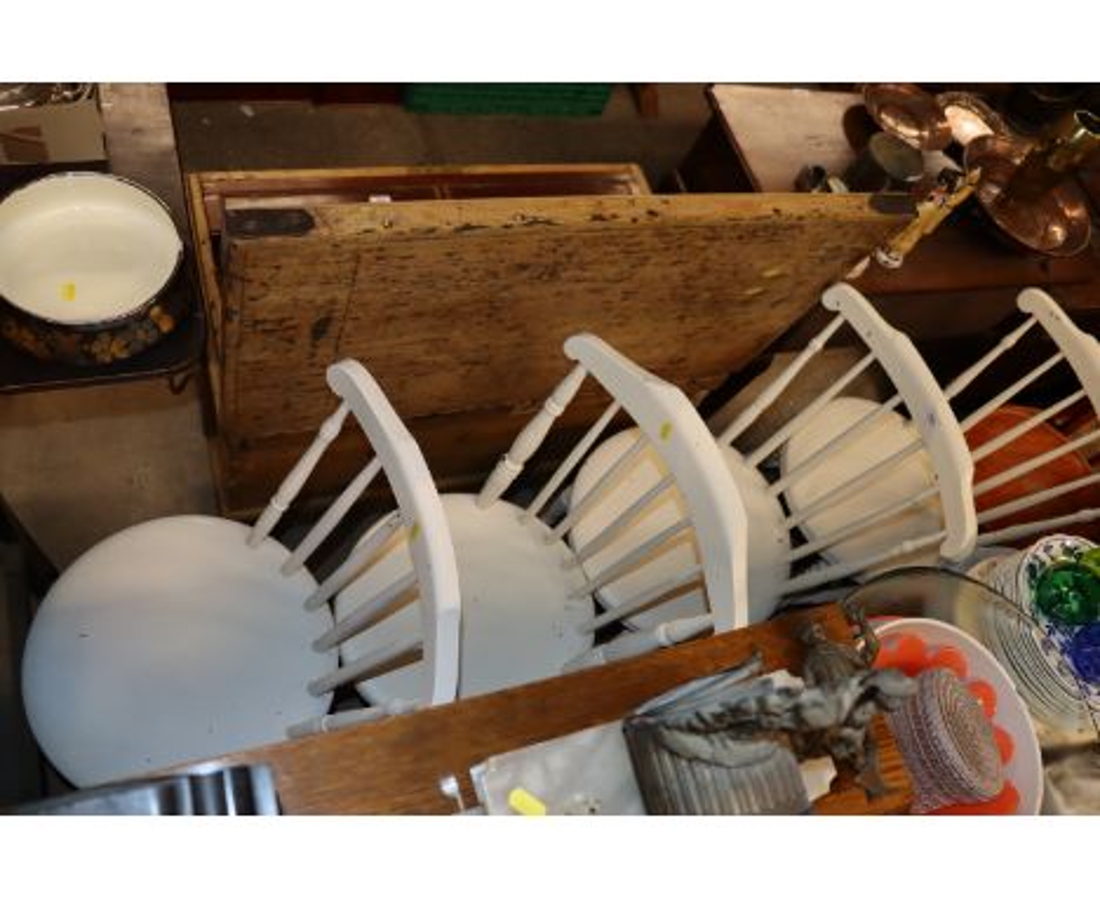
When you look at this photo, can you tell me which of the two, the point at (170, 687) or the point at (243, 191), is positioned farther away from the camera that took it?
the point at (243, 191)

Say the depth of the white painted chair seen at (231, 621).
roughly 4.9 feet

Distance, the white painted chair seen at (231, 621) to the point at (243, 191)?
roughly 1.7 feet

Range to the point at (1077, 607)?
roughly 5.0 feet

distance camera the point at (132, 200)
roughly 4.7 feet

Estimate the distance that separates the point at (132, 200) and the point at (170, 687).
roughly 1.6 feet

